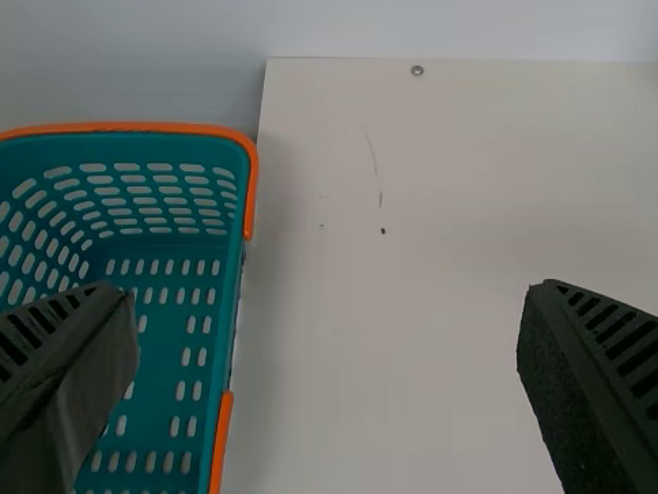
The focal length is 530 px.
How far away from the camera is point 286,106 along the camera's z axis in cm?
57.5

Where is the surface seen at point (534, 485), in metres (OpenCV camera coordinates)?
(0.158, 0.182, 0.393)

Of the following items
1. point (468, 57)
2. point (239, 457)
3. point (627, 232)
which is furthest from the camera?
point (468, 57)

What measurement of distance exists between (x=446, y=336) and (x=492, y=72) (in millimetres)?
321

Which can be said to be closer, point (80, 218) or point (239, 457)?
point (239, 457)

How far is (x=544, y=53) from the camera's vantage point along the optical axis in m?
0.595

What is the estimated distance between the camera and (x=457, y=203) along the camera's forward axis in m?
0.512

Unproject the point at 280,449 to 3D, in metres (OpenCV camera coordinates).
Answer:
(-0.037, 0.157, 0.412)

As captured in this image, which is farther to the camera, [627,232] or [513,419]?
[627,232]

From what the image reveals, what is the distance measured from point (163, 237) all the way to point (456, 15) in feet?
1.382

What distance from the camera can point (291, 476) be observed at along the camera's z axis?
402 mm

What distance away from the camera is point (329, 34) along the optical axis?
0.582m

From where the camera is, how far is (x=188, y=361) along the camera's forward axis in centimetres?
60.1

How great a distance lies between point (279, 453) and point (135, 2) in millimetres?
462

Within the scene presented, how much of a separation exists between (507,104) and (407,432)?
1.200 feet

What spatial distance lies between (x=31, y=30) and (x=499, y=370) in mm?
591

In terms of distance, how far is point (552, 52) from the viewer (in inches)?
23.32

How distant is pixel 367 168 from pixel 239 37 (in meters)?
0.209

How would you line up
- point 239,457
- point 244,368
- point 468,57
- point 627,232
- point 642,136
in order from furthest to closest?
point 468,57 → point 642,136 → point 627,232 → point 244,368 → point 239,457

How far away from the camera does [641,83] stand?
579mm

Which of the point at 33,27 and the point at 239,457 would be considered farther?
the point at 33,27

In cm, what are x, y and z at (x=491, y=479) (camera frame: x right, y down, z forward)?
(12.5, 17.8, 39.6)

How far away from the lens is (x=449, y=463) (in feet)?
1.320
